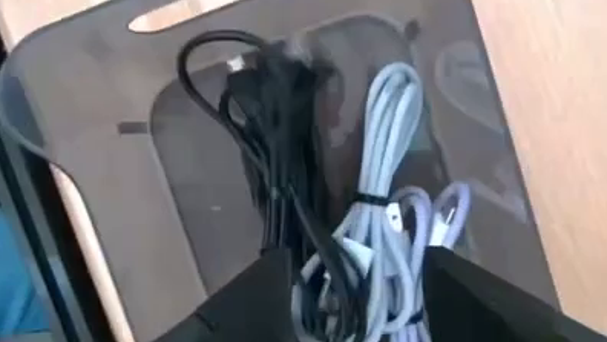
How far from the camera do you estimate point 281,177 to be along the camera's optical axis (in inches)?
7.02

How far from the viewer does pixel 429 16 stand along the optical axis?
7.87 inches

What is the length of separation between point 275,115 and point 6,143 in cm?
12.7

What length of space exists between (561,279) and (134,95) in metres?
0.20

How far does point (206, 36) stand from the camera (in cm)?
20.9

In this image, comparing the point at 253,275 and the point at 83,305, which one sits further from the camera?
the point at 83,305

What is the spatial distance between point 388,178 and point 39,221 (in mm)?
157

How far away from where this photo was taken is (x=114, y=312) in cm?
22.8

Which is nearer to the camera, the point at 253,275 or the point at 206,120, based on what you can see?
the point at 253,275

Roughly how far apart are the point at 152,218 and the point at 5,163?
0.07 metres

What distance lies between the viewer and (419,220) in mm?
184

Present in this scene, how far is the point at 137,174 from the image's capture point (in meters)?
0.22

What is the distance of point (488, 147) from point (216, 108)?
0.12 meters

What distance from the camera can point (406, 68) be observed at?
0.630 ft

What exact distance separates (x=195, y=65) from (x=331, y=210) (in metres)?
0.09

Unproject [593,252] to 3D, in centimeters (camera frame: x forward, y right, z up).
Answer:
(19.9, 12.0, -3.4)

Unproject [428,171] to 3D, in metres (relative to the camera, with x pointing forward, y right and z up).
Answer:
(0.204, 0.052, 0.000)

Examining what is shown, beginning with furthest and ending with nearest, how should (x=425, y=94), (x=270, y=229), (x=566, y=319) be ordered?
(x=425, y=94) → (x=270, y=229) → (x=566, y=319)

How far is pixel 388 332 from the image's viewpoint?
0.587 ft

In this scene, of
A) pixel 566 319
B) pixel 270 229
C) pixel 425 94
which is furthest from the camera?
pixel 425 94

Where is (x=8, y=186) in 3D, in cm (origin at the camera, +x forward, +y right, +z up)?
(22.3, -13.1, -0.7)

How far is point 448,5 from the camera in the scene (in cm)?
19.9
